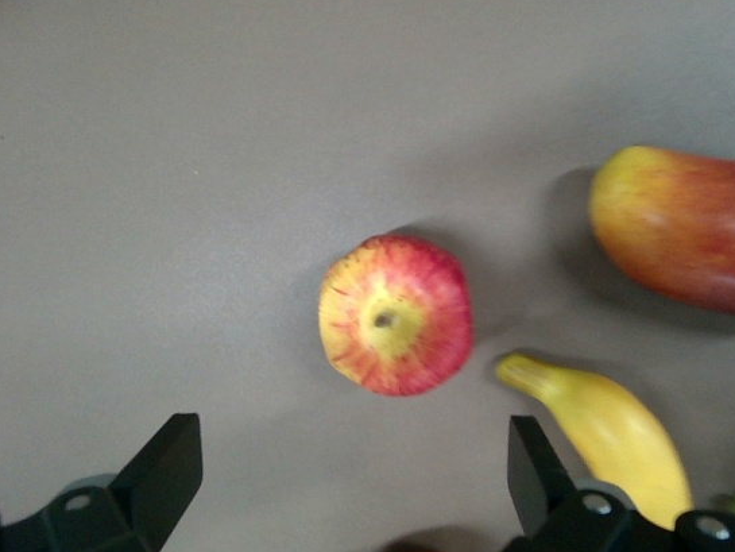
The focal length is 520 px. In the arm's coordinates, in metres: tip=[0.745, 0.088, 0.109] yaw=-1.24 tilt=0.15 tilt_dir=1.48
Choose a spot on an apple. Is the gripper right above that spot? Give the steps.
Apple: pixel (397, 317)
Going straight down, the gripper lands at: (380, 393)
Offset right in the image ≈ 0.009 m
Offset up in the image ≈ 0.032 m
Image right, in the arm's axes = (cos(yaw), sin(yaw)) = (cos(-1.24), sin(-1.24)) = (0.325, -0.946)
Image up, in the arm's axes = (-sin(yaw), cos(yaw)) = (0.946, 0.325)
Move = offset right × image right + offset up × image up = 0.009 × (0.325, -0.946) + 0.032 × (0.946, 0.325) = (0.033, 0.002) m
Goal = tip + move = (0.745, 0.088) + (0.033, 0.002) = (0.778, 0.090) m
Length of the move = √(0.033² + 0.002²) = 0.033 m
Lined up (within 0.02 m)? 0.033 ≥ 0.02, so no
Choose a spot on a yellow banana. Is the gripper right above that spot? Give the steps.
Yellow banana: pixel (627, 450)
Going straight down, the gripper lands at: (380, 393)
Offset right in the image ≈ 0.107 m
Offset up in the image ≈ -0.034 m
Image right, in the arm's axes = (cos(yaw), sin(yaw)) = (cos(-1.24), sin(-1.24)) = (0.325, -0.946)
Image up, in the arm's axes = (-sin(yaw), cos(yaw)) = (0.946, 0.325)
Move = offset right × image right + offset up × image up = 0.107 × (0.325, -0.946) + (-0.034) × (0.946, 0.325) = (0.003, -0.112) m
Goal = tip + move = (0.745, 0.088) + (0.003, -0.112) = (0.748, -0.024) m
Length of the move = √(0.003² + (-0.112)²) = 0.112 m
Lined up (within 0.02 m)? 0.112 ≥ 0.02, so no
